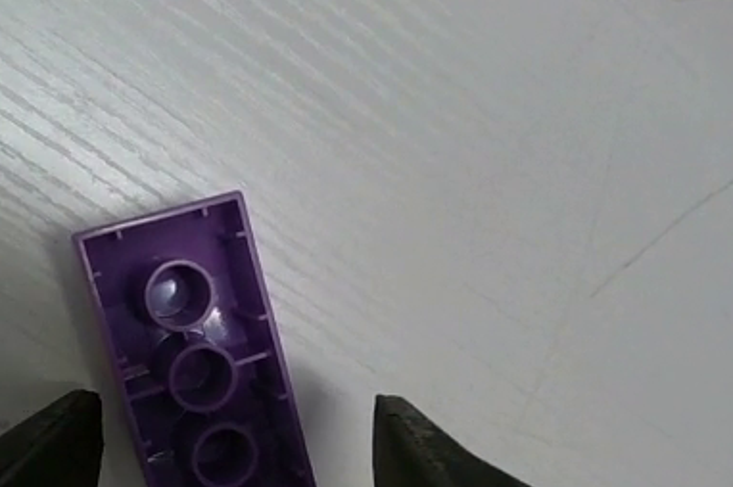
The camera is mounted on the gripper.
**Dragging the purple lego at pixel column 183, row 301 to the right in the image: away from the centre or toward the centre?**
toward the centre

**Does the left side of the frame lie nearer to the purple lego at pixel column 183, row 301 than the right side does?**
yes

